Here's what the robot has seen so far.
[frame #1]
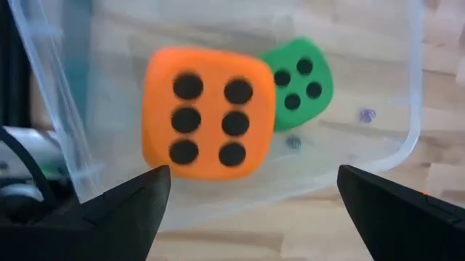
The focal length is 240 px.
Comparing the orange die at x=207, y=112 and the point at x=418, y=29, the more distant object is the point at x=418, y=29.
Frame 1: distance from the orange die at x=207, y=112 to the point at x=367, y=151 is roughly 12 inches
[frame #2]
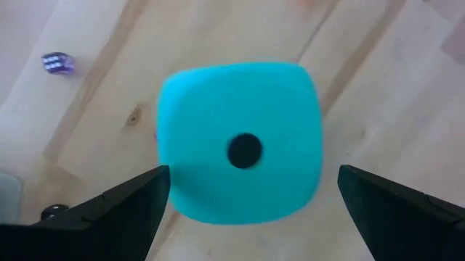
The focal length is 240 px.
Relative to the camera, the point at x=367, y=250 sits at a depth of 8 inches.
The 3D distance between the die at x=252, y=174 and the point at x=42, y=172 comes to 7 inches.
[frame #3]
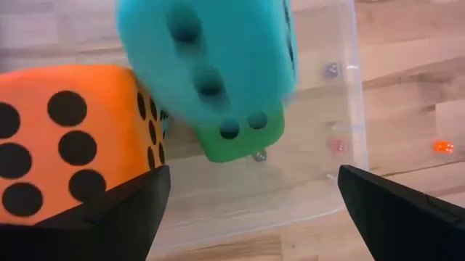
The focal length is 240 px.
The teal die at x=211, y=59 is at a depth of 4 inches.
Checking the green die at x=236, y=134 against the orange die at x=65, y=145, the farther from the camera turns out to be the green die.
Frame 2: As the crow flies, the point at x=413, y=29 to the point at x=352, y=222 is 6 inches.
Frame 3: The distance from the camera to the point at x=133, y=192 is 3 inches.
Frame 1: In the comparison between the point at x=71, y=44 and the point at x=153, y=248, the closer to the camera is the point at x=71, y=44.
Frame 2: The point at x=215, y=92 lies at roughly 4 inches from the camera.
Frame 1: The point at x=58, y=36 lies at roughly 10 inches from the camera.
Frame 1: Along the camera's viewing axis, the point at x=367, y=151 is 14 inches out.
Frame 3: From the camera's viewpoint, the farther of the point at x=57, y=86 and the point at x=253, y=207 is the point at x=253, y=207.
